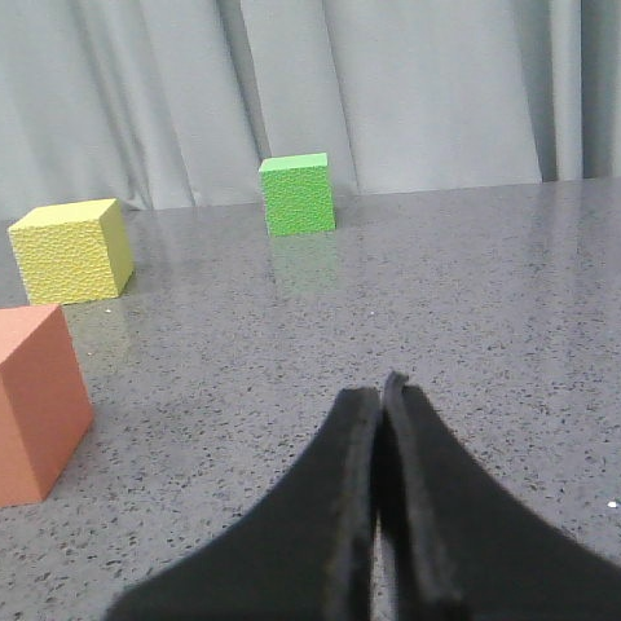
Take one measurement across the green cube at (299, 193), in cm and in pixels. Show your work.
Real size ≈ 5.8 cm
Edges: (265, 198), (330, 190)
Apparent size = √((330 − 265)² + (198 − 190)²) = 65 px
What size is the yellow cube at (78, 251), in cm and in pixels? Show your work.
Real size ≈ 7.9 cm
Edges: (17, 260), (128, 245)
Apparent size = √((128 − 17)² + (260 − 245)²) = 112 px
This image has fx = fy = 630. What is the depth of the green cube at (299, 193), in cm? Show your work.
Depth = focal length × real size ÷ apparent size = 630 × 5.8 ÷ 65 = 56.2 cm
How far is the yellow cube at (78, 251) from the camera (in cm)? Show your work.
Depth = focal length × real size ÷ apparent size = 630 × 7.9 ÷ 112 = 44.4 cm
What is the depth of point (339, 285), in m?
0.449
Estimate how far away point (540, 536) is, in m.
0.070
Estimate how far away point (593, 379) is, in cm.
30.3
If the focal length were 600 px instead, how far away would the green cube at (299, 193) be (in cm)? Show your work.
Depth = focal length × real size ÷ apparent size = 600 × 5.8 ÷ 65 = 53.5 cm
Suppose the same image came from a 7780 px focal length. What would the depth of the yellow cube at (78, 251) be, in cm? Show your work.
Depth = focal length × real size ÷ apparent size = 7780 × 7.9 ÷ 112 = 548.8 cm
